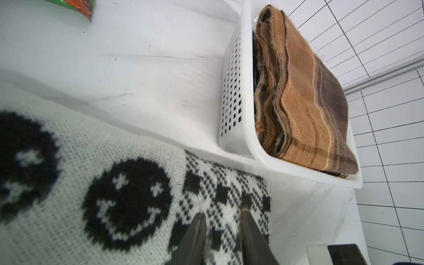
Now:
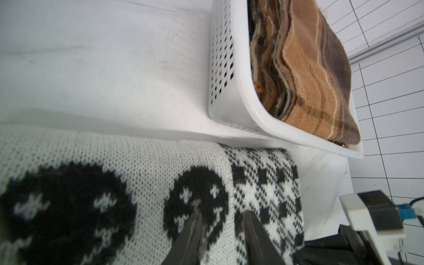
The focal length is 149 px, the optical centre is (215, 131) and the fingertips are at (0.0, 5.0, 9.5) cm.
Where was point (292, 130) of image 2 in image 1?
[288, 165]
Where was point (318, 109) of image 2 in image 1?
[313, 146]
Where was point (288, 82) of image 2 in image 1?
[285, 126]
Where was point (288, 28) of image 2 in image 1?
[286, 81]
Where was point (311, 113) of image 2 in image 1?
[306, 150]
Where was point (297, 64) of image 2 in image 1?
[294, 107]
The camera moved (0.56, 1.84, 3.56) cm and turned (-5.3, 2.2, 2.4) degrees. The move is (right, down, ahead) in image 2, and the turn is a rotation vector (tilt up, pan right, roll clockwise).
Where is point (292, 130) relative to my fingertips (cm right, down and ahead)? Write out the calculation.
Same point in image 1: (288, 165)
Lens distortion: small, but non-square pixels can throw off triangulation
Estimated depth ≈ 13.4 cm
Right of the camera = (x - centre x) · depth / focal length = (292 - 215) · 13.4 / 149 = 6.9 cm
Down from the camera = (y - centre y) · depth / focal length = (130 - 131) · 13.4 / 149 = -0.1 cm
Offset = (right, down, depth) - fingertips = (6.9, -0.1, 13.4) - (0.0, 5.0, 9.5) = (6.9, -5.1, 3.9) cm
Is that point where the fingertips would close? no
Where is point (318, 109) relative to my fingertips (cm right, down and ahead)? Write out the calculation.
Same point in image 1: (313, 146)
Lens distortion: small, but non-square pixels can throw off triangulation
Estimated depth ≈ 17.2 cm
Right of the camera ≈ 12.0 cm
Down from the camera ≈ -2.4 cm
Offset = (right, down, depth) - fingertips = (12.0, -2.4, 17.2) - (0.0, 5.0, 9.5) = (12.0, -7.4, 7.7) cm
Is that point where the fingertips would close? no
